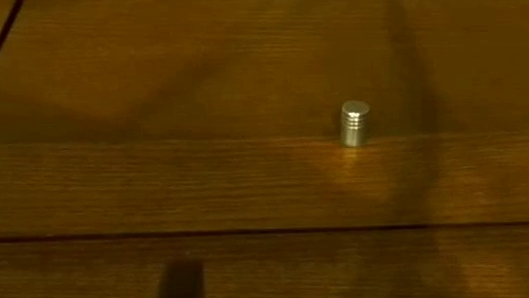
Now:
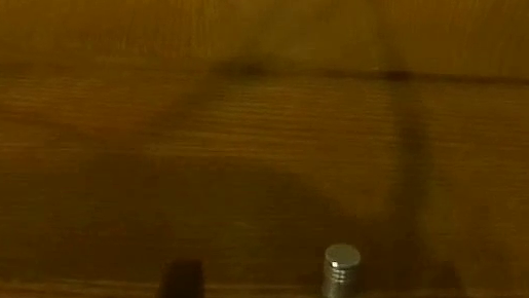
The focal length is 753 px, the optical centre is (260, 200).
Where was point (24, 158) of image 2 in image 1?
[92, 60]
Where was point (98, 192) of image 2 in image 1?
[156, 81]
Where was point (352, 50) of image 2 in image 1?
out of view
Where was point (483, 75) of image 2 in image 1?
out of view
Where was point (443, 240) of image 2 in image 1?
[436, 101]
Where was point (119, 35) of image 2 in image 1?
out of view
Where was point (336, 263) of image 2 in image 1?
[351, 114]
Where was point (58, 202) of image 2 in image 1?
[125, 90]
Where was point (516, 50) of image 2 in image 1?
out of view
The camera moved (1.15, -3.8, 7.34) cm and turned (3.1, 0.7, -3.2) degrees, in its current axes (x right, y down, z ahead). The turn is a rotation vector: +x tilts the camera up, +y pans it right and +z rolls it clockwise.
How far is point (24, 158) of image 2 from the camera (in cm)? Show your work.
Match in image 1: (92, 60)
Lens distortion: small
Corrected for the turn = (92, 60) rotated by (-3.1, -0.7, 3.2) degrees = (91, 92)
Parallax in x = 91 − 24 = 67 px
Pixels from centre = 91 − 260 = -169 px
Depth = (focal length × move right − pixels from centre × move ahead) / parallax = (753 × 1.15 − (-169) × 7.34) / 67 = (865.95 − (-1240.46)) / 67 = 2106.41 / 67 = 31.4 cm
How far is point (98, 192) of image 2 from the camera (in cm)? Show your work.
Match in image 1: (156, 81)
Lens distortion: small
Corrected for the turn = (156, 81) rotated by (-3.1, -0.7, 3.2) degrees = (153, 116)
Parallax in y = 116 − 192 = -76 px
Pixels from centre = 116 − 200 = -84 px
Depth = (focal length × move down − pixels from centre × move ahead) / parallax = (753 × (-3.8) − (-84) × 7.34) / (-76) = (-2861.4 − (-616.56)) / (-76) = -2244.84 / (-76) = 29.5 cm
